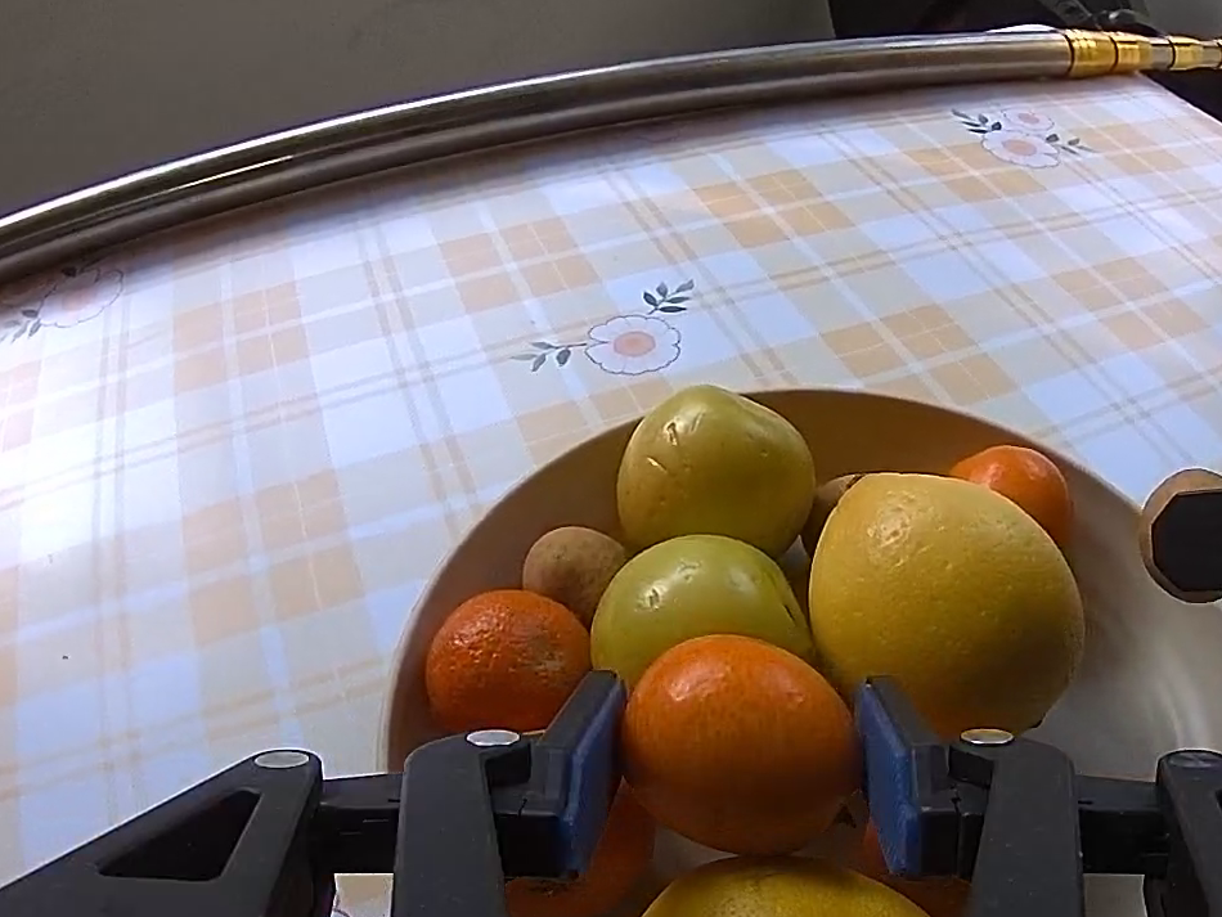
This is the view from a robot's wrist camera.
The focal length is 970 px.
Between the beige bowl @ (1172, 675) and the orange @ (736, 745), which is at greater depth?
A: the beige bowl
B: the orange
A
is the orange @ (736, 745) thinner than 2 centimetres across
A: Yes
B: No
B
